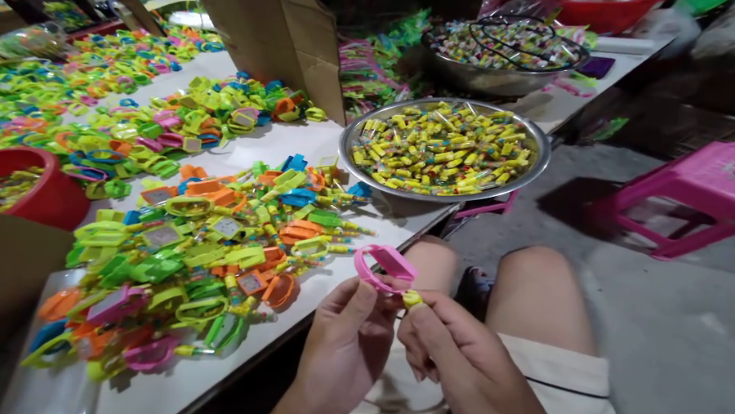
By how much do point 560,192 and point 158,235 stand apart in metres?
1.395

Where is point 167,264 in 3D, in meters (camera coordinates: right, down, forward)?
(-0.271, 0.104, 0.337)

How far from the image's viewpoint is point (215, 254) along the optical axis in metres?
0.350

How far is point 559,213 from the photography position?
3.572 feet

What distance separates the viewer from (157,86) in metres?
0.896

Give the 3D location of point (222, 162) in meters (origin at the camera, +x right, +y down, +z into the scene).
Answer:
(-0.344, -0.139, 0.590)

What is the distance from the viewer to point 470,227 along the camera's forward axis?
103.9 cm

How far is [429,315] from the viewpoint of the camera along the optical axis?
0.610 ft

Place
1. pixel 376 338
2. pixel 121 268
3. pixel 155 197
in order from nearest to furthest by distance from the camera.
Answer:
1. pixel 376 338
2. pixel 121 268
3. pixel 155 197

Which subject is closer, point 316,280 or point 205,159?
point 316,280

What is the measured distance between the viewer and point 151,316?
324 millimetres

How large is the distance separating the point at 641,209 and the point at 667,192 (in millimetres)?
387

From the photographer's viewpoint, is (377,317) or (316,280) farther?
(316,280)

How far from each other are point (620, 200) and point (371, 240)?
95.5cm

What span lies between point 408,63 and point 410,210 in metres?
0.565

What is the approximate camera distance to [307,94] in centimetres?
65.4

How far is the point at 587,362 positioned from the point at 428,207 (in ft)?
1.043

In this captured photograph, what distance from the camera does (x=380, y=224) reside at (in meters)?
0.442

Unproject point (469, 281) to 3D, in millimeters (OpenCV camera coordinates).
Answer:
(348, 340, 892)

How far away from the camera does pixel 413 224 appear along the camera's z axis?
1.443 feet

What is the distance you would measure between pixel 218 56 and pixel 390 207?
125.0 cm

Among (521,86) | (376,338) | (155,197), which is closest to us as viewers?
(376,338)
